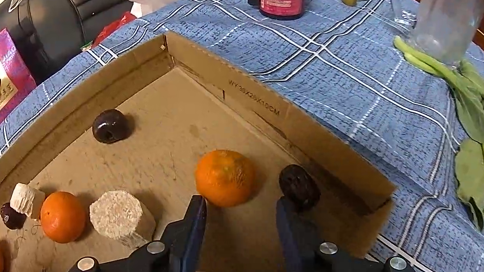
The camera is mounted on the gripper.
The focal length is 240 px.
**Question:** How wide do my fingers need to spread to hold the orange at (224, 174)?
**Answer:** Around 3.2 centimetres.

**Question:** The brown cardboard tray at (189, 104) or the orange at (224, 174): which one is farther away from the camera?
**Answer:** The brown cardboard tray.

